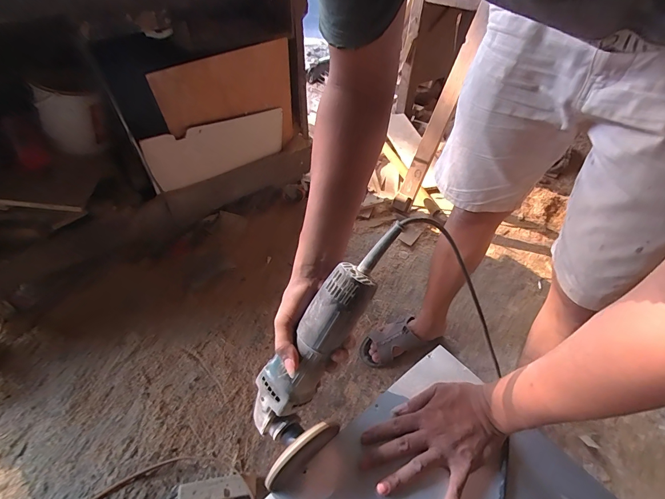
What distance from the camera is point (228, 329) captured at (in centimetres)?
106.5

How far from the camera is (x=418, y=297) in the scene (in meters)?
1.157

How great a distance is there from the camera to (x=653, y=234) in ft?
1.353

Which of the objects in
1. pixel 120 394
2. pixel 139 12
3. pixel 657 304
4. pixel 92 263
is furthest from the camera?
pixel 92 263

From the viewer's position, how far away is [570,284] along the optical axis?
20.01 inches

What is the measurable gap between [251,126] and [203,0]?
13.84 inches

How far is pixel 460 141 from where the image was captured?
0.614m

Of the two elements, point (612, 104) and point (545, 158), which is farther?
point (545, 158)

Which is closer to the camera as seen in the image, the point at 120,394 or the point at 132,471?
the point at 132,471

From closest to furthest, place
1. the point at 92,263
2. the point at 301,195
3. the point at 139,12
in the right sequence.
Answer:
1. the point at 139,12
2. the point at 92,263
3. the point at 301,195

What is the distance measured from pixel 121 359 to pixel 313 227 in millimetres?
904

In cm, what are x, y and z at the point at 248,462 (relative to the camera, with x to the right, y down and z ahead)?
(-20.2, 51.1, 81.4)

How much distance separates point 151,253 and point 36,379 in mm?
484

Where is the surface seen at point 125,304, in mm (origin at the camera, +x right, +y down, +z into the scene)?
(-767, 203, 1255)

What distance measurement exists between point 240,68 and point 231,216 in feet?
1.819

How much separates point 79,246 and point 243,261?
1.647 feet

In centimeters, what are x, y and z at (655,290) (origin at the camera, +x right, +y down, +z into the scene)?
(23.2, 3.0, 24.3)

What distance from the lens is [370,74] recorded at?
1.284 feet

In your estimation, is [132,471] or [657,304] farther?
[132,471]

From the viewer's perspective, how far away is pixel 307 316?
1.305 ft

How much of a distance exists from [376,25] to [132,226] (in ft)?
3.521

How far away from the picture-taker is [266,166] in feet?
4.191

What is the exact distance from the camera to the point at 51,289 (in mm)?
1084
